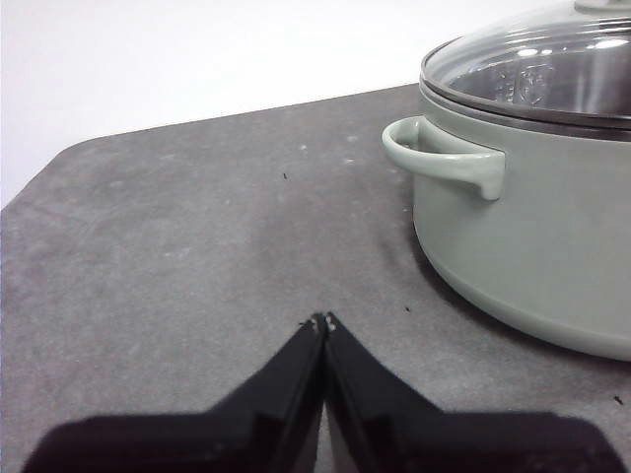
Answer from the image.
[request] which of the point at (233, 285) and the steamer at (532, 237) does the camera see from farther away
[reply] point at (233, 285)
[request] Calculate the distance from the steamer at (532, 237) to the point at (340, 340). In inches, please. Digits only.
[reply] 5.7
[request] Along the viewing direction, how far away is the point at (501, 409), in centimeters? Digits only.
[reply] 23.4
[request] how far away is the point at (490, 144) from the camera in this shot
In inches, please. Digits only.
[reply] 8.4
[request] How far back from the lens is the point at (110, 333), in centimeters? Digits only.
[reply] 32.7
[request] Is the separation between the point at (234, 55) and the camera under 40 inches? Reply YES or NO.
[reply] YES
